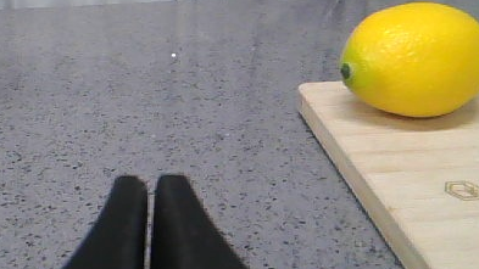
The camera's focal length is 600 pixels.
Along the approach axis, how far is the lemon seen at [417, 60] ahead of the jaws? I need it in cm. 19.3
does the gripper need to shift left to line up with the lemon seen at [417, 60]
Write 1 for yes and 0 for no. 0
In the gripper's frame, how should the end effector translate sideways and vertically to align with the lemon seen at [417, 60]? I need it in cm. 14.1 right and 4.4 down
